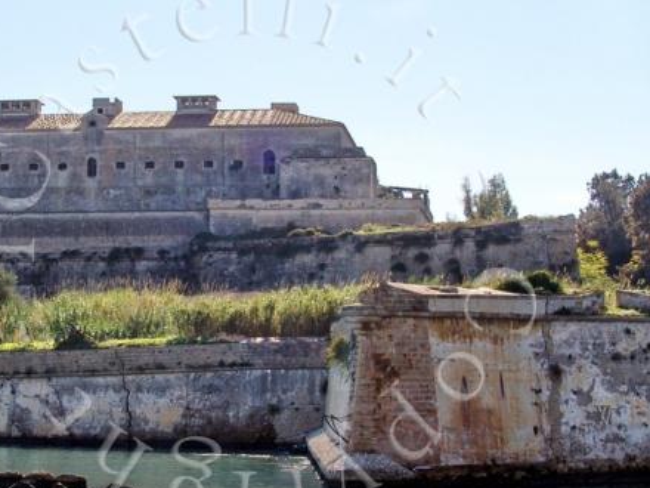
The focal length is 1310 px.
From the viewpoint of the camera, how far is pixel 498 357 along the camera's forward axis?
20.7 metres

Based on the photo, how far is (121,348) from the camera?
94.6 ft

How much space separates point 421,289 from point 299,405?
7.72m

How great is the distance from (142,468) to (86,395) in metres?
5.79

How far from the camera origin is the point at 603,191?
58.7m

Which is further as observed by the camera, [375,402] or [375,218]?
[375,218]

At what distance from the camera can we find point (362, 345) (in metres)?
19.8

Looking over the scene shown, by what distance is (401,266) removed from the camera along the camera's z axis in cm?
4101

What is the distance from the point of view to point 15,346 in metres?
30.3

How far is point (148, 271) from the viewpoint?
45744mm

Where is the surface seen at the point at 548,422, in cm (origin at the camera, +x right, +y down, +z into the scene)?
(352, 281, 2086)

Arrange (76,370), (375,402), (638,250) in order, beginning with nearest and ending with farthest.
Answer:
(375,402), (76,370), (638,250)

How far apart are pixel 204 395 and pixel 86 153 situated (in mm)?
24909

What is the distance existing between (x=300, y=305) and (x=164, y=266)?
16.6 m

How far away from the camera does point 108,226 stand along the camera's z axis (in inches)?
1875

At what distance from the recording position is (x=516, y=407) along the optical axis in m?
20.6

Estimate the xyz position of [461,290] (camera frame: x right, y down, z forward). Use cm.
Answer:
(221, 75, 2136)

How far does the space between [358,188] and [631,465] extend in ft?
92.6

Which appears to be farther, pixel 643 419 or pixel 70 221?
pixel 70 221

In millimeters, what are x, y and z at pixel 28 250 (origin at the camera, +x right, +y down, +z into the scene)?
(-10733, 240, 46928)

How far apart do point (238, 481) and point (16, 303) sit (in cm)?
1537

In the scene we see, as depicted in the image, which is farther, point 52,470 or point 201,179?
point 201,179

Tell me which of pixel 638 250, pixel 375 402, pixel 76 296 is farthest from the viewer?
pixel 638 250
